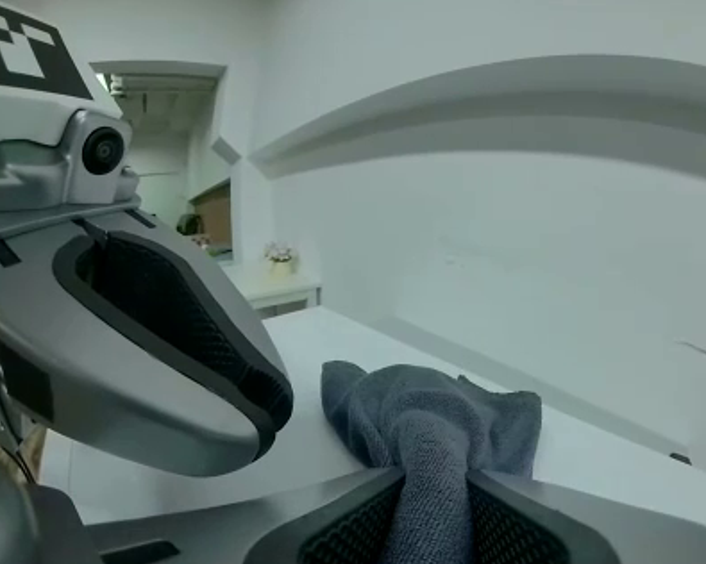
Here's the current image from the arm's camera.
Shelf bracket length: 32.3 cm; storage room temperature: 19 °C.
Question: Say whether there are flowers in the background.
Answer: Yes, there are flowers in a pot in the background.

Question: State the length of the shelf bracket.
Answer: 32.3 cm

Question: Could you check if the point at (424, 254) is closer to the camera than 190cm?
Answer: Yep

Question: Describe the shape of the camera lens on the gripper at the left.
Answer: Round

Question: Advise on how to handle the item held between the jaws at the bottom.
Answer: Keep a firm grip on the bunched fabric and lift it slowly so it doesn't slip out.

